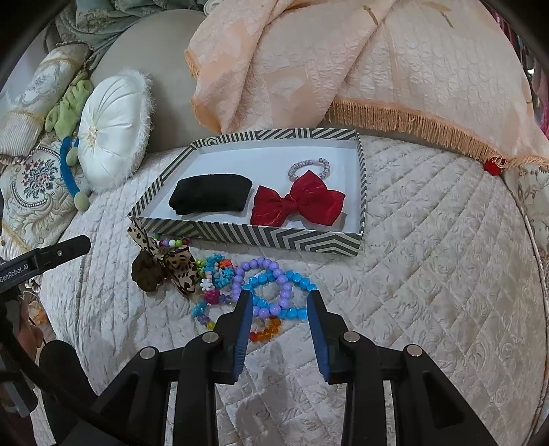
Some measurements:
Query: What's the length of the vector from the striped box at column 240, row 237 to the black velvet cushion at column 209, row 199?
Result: around 3.2 inches
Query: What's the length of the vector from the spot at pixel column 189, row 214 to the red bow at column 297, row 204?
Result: around 6.2 inches
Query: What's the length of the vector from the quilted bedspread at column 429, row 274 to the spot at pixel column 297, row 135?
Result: around 11.8 inches
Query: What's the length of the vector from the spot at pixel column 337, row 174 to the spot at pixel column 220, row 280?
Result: around 8.4 inches
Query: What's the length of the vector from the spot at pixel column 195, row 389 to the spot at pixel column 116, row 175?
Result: around 24.0 inches
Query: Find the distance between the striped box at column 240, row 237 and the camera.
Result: around 8.9 inches
